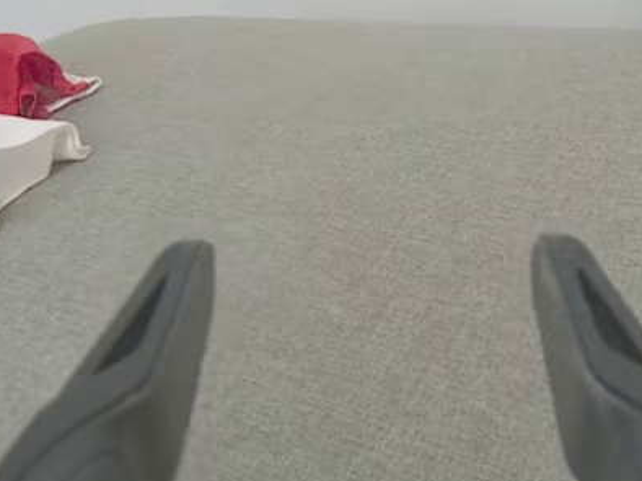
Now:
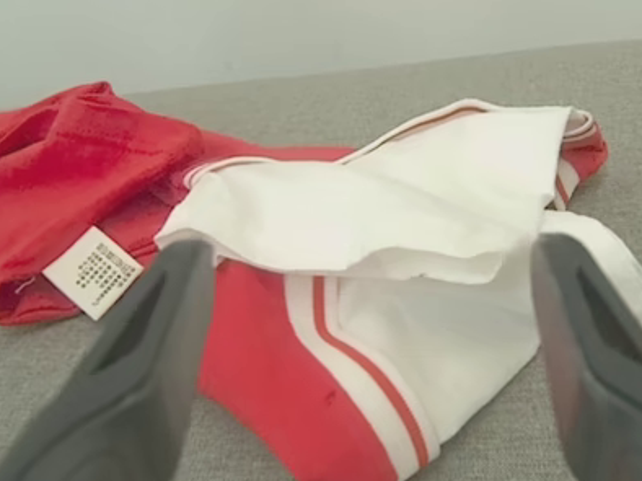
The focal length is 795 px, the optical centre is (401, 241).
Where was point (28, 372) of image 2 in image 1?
[487, 426]
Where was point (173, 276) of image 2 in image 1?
on the gripper
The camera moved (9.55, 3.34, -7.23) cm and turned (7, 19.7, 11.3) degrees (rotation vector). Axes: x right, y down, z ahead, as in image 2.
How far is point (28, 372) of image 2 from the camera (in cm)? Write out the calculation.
Match in image 1: (487, 426)
Lens distortion: small
Without the rotation = (487, 426) rotated by (-7, -19.7, -11.3) degrees = (257, 542)
Disparity in x = 257 − 28 = 229 px
Pixels from centre = 257 − 401 = -144 px
Depth = (focal length × move right − pixels from centre × move ahead) / disparity = (795 × 9.55 − (-144) × (-7.23)) / 229 = (7592.25 − 1041.12) / 229 = 6551.13 / 229 = 28.6 cm
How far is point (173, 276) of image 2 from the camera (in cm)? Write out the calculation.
Match in image 1: it moves with the camera, so can't triangulate
Estimated depth ≈ 10.4 cm
